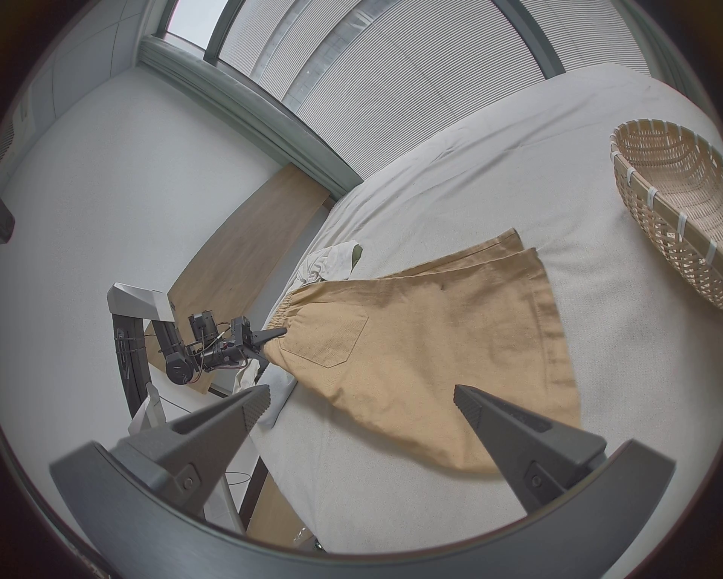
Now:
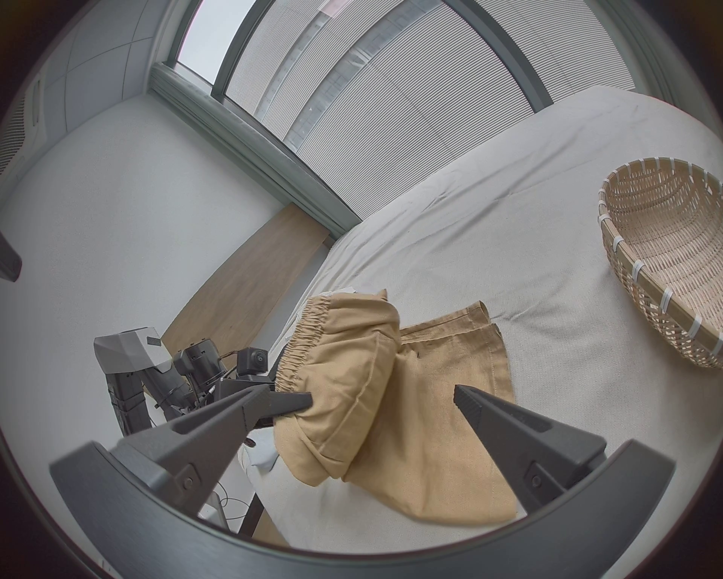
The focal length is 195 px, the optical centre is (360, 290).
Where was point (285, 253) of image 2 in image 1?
[284, 214]
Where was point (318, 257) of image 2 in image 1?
[318, 218]
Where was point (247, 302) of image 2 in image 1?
[246, 263]
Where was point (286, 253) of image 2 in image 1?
[285, 214]
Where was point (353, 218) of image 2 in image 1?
[354, 178]
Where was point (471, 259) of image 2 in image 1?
[481, 204]
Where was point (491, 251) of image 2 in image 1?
[502, 196]
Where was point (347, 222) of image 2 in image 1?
[349, 182]
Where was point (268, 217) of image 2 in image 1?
[266, 178]
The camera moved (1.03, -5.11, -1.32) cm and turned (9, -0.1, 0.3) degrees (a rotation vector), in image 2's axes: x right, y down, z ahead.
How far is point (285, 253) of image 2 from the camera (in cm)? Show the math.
In image 1: (284, 214)
Lens distortion: small
Corrected for the turn = (284, 214) rotated by (-9, 0.1, -0.3) degrees = (288, 248)
Disparity in y = 248 - 253 = -5 px, too small to triangulate
Estimated depth ≈ 121.7 cm
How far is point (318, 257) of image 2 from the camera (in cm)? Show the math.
In image 1: (318, 218)
Lens distortion: small
Corrected for the turn = (318, 218) rotated by (-9, 0.1, -0.3) degrees = (320, 251)
Disparity in y = 251 - 257 = -6 px, too small to triangulate
Estimated depth ≈ 143.6 cm
